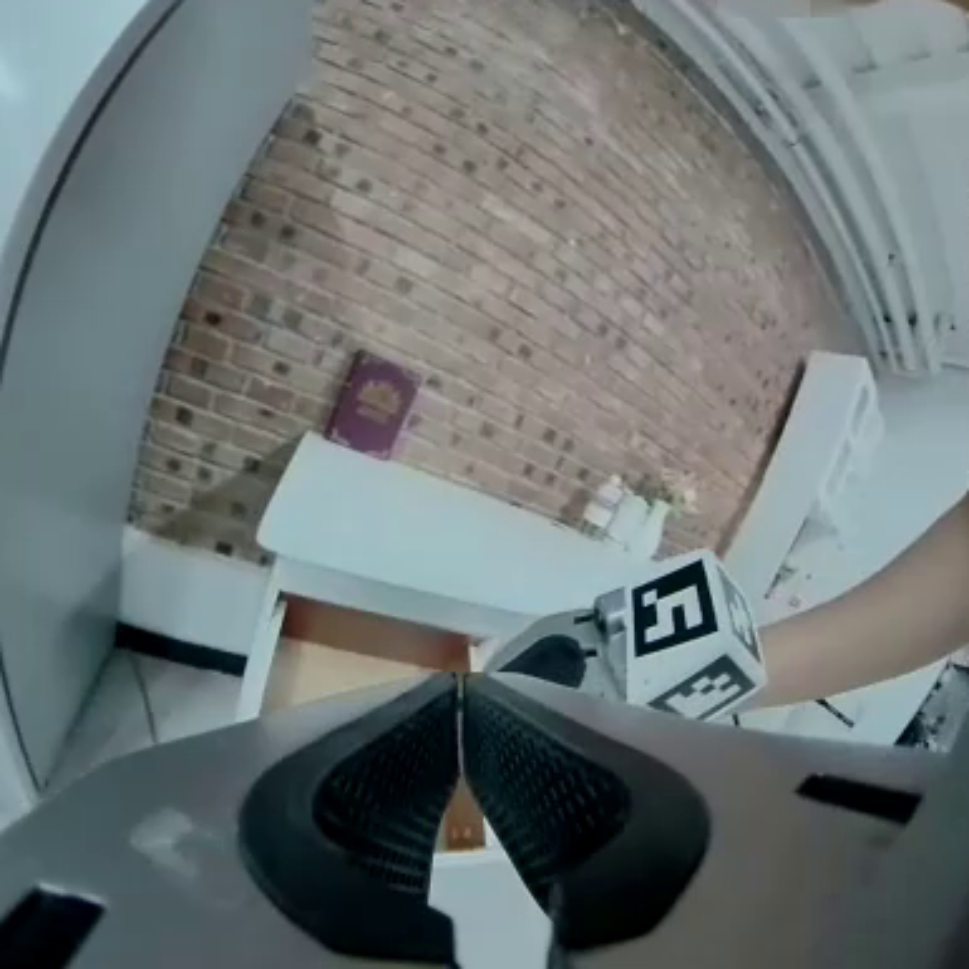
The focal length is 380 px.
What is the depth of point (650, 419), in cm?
115.0
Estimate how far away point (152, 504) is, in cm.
77.2
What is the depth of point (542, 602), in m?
0.476
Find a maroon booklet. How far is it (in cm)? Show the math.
Position in the image: (371, 401)
Edges: (339, 391), (409, 419)
Size in pixels = √((409 − 339)² + (419 − 391)²) = 75 px
Actual size ≈ 16.9 cm
Distance = focal length × actual size ÷ size in pixels = 380 × 16.9 ÷ 75 = 85.6 cm
